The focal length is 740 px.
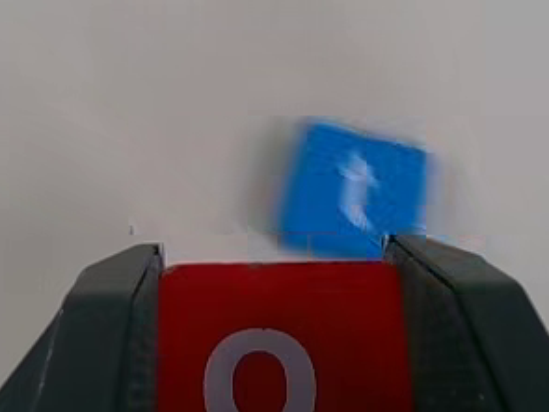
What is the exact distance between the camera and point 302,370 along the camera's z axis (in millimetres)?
88

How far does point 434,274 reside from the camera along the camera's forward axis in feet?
0.285

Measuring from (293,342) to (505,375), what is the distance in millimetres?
29

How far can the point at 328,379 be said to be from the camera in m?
0.088

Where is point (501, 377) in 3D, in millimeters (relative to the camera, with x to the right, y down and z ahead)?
(20, 15, 67)

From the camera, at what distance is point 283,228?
189mm

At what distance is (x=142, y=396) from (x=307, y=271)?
29 millimetres

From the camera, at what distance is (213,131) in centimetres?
20.1

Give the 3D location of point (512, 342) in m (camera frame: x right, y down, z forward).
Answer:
(0.023, 0.013, 0.072)

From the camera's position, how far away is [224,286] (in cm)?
9.3

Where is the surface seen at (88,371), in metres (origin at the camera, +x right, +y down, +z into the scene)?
(-0.018, 0.016, 0.068)

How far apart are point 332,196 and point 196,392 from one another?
112 millimetres

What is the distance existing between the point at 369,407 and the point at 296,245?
10.0cm

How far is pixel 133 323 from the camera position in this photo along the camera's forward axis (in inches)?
3.05

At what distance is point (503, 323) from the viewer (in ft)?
0.245

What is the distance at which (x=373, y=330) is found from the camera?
0.300 ft
